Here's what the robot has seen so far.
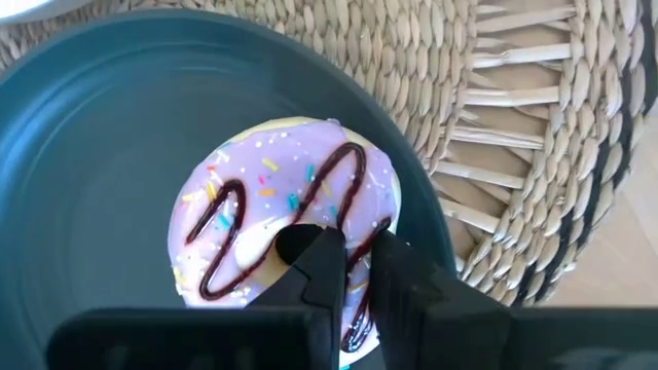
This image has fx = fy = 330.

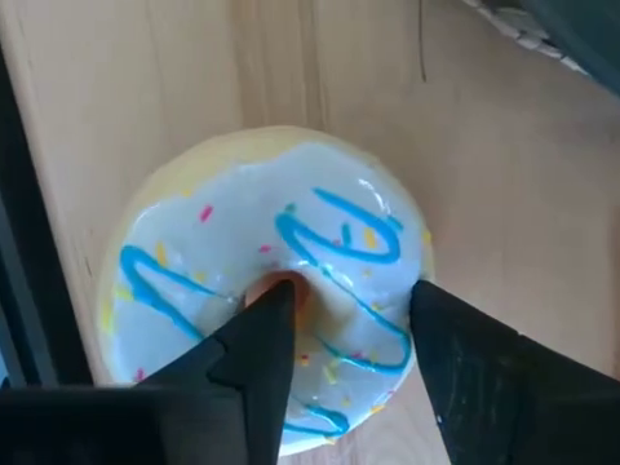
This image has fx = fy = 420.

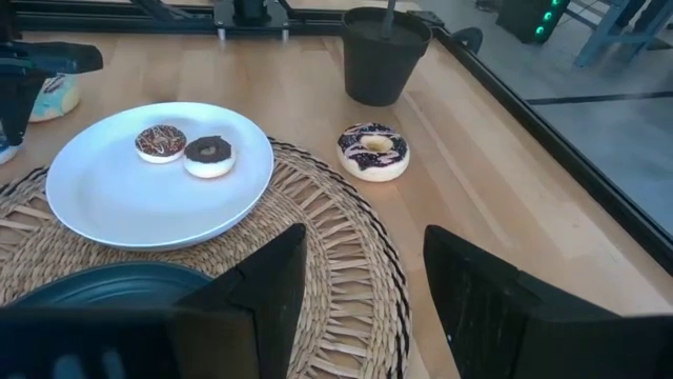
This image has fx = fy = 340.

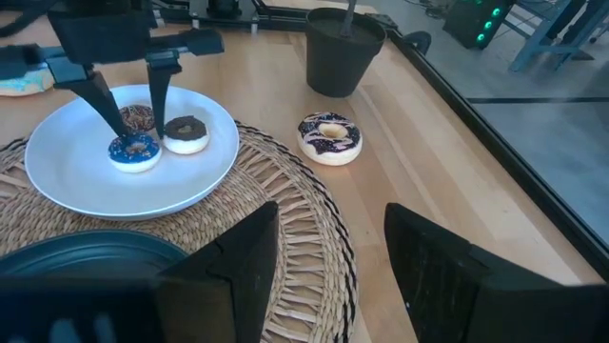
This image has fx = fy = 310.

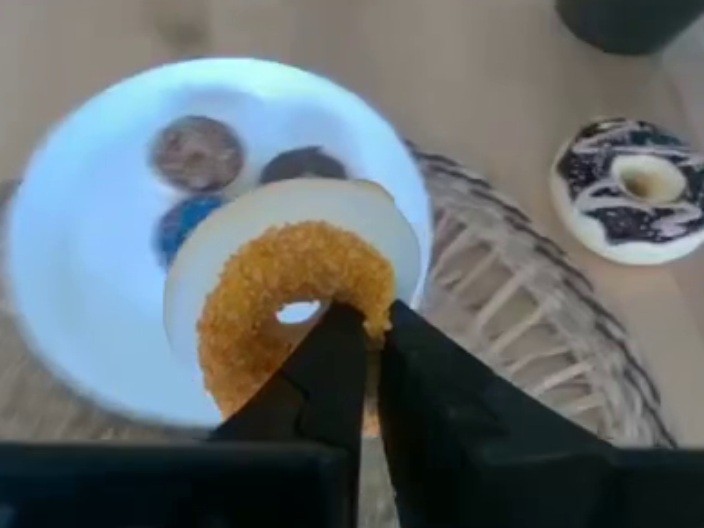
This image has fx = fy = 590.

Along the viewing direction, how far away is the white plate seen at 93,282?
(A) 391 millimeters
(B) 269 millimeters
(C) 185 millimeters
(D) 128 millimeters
(B) 269 millimeters

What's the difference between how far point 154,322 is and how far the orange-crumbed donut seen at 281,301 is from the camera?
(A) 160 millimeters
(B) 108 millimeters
(A) 160 millimeters

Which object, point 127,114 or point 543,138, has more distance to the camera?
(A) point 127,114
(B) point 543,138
(B) point 543,138

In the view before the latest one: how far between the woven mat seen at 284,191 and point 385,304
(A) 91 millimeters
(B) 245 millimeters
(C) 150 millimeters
(C) 150 millimeters

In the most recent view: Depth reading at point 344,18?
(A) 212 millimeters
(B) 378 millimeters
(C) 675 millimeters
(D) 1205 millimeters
(B) 378 millimeters

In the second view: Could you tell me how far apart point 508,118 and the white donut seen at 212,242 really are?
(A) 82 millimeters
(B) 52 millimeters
(A) 82 millimeters

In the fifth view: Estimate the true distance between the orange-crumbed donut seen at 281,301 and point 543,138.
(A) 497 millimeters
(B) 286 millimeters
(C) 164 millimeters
(B) 286 millimeters

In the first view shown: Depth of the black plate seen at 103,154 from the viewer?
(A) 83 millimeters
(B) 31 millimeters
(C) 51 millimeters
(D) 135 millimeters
(D) 135 millimeters

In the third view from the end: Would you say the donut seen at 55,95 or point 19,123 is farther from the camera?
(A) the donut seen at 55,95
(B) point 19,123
(A) the donut seen at 55,95

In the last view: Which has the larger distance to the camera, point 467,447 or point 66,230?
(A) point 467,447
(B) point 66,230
(B) point 66,230

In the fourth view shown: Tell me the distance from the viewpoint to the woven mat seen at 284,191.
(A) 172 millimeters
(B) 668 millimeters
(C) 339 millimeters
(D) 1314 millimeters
(C) 339 millimeters

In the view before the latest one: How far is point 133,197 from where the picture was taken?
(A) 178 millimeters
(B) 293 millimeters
(B) 293 millimeters

